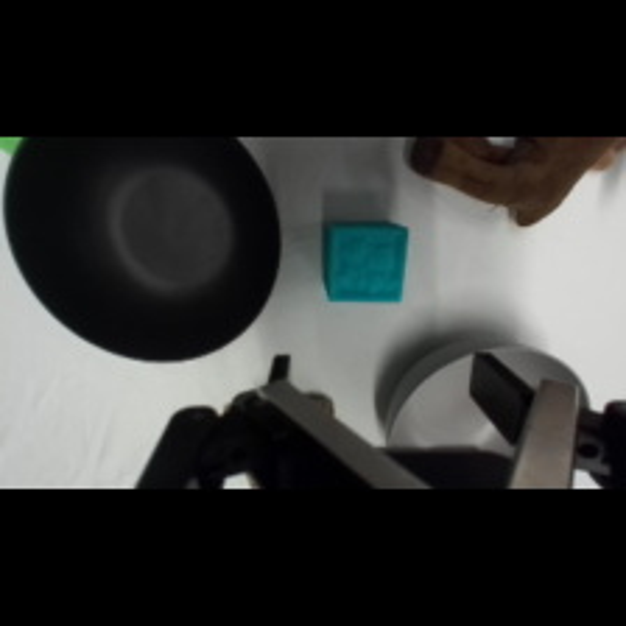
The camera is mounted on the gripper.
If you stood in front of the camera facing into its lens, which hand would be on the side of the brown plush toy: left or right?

left

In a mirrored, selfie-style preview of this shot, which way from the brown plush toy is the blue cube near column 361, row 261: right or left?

right

